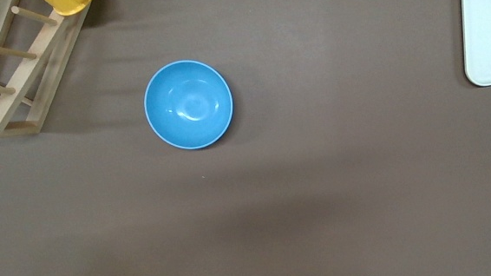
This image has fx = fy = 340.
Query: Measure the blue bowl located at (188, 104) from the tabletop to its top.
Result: 4.3 cm
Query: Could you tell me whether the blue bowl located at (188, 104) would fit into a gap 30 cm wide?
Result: yes
